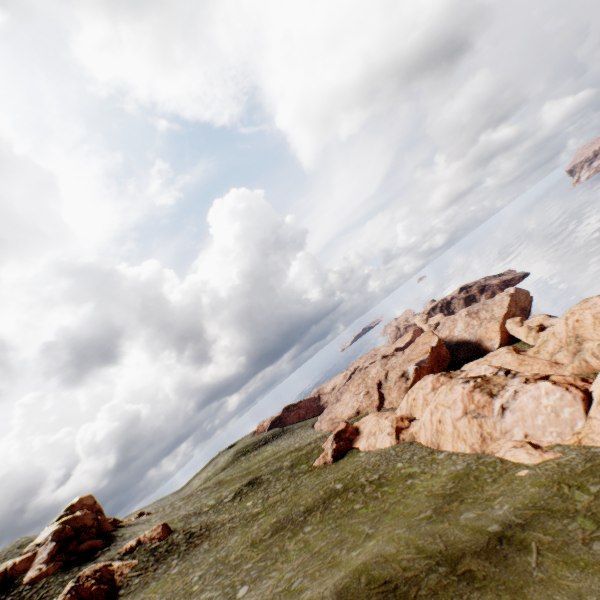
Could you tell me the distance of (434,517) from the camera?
69.5 ft

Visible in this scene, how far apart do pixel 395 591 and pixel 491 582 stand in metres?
4.21

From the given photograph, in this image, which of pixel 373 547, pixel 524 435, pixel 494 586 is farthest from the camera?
pixel 524 435

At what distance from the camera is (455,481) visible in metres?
26.1

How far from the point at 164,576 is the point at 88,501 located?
28696 mm

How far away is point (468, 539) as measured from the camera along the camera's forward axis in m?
17.1

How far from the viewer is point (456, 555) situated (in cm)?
1610

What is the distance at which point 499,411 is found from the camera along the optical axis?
30471mm

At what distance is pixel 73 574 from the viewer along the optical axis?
33684 millimetres

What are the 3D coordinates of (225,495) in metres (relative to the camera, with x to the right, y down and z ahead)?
(-11.35, 29.99, 48.06)

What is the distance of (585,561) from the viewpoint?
13417 millimetres

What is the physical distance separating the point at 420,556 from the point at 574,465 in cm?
1324

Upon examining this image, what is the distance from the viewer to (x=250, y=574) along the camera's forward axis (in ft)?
82.3

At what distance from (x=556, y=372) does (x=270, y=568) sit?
136 feet

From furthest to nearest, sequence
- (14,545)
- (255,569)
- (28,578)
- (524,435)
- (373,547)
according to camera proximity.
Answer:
(14,545) → (28,578) → (524,435) → (255,569) → (373,547)

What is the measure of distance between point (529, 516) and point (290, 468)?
4118cm

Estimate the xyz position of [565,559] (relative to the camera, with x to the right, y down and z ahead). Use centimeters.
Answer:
(1161, 1142, 1392)

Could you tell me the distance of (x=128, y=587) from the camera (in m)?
30.7

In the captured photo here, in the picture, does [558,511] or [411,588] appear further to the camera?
[558,511]

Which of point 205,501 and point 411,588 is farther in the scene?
point 205,501

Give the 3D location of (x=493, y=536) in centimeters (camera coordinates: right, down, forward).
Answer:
(1010, 1244, 1660)

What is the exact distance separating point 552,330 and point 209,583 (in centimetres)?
5583

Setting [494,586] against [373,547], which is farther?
[373,547]
